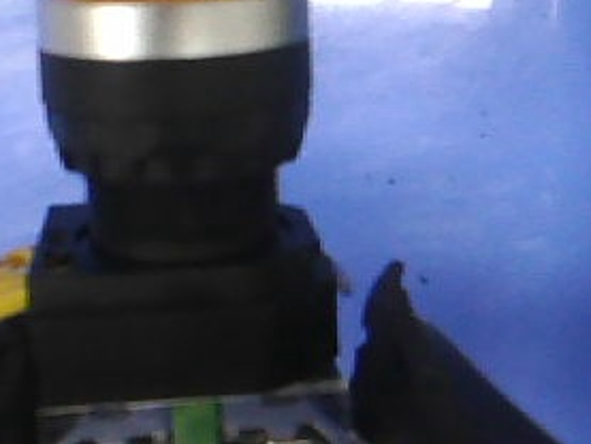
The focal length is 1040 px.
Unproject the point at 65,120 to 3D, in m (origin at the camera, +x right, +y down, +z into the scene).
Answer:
(-0.024, -0.011, 0.108)

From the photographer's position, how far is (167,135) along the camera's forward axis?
0.341 feet

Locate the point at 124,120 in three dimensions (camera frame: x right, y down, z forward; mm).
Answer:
(-17, -10, 104)

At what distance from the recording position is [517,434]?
9.7 centimetres

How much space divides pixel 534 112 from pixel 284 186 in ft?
0.14

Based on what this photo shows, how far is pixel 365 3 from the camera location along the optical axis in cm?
17.3

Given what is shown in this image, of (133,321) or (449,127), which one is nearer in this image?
(133,321)

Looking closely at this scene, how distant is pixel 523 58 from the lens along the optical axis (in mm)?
176

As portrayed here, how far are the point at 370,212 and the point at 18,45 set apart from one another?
6.6 centimetres

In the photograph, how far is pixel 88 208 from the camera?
11.6 cm

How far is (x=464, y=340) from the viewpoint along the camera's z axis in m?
0.19

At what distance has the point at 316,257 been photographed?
0.382 ft

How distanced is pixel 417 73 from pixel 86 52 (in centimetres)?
8.4

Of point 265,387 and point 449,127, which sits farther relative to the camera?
point 449,127

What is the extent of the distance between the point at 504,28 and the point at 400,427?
8.5 centimetres

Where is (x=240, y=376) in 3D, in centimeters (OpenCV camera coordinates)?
(-0.6, 1.6, 11.3)

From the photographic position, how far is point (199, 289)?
0.11 metres

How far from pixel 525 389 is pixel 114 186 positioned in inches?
4.18

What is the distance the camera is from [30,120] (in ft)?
0.57

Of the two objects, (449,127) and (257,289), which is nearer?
(257,289)

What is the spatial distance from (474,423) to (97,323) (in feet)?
0.13
